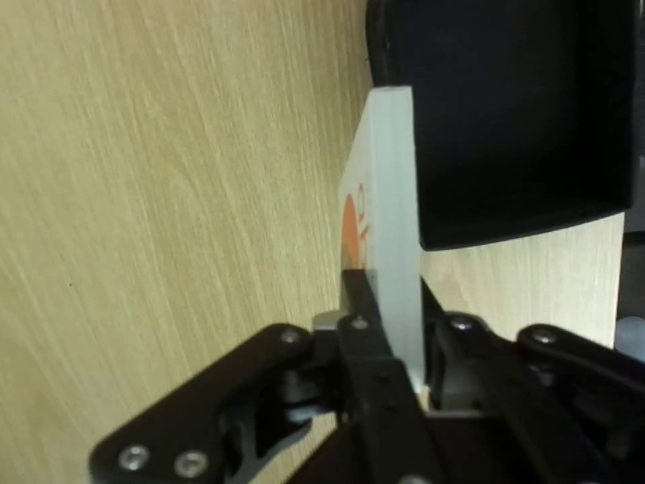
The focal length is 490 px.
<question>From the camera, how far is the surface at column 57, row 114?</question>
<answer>That's 368mm.</answer>
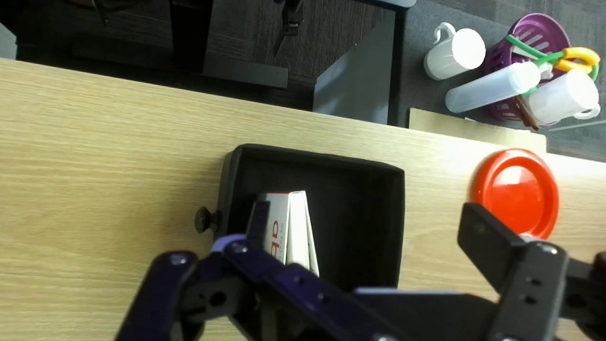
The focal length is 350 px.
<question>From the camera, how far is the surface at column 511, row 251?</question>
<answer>That's 123mm.</answer>
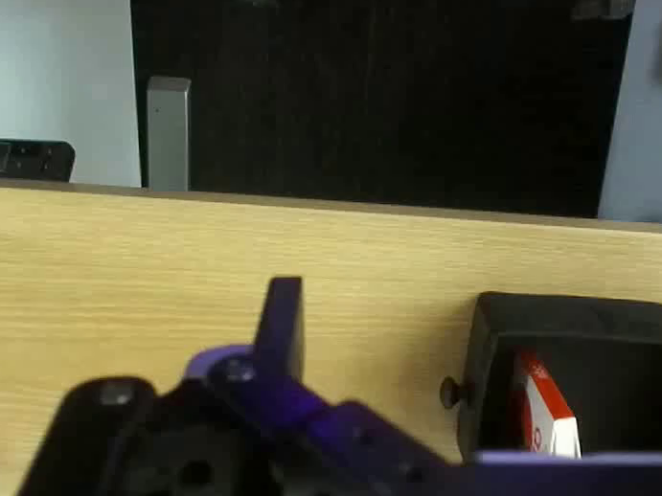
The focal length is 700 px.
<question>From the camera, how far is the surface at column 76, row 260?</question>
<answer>That's 539mm.</answer>
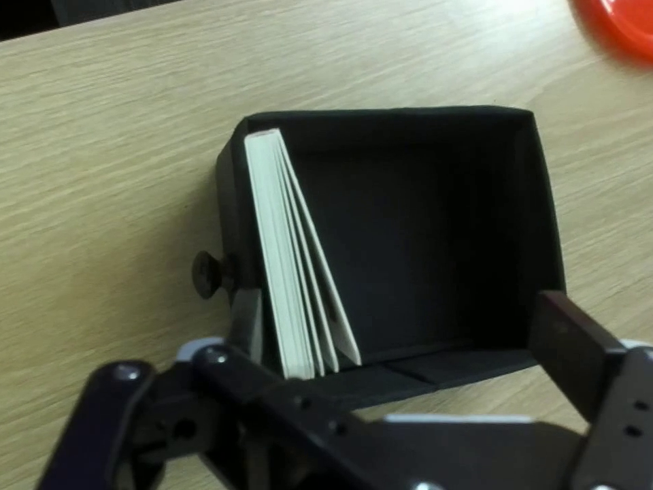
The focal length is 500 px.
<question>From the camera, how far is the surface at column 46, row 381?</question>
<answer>That's 242mm.</answer>
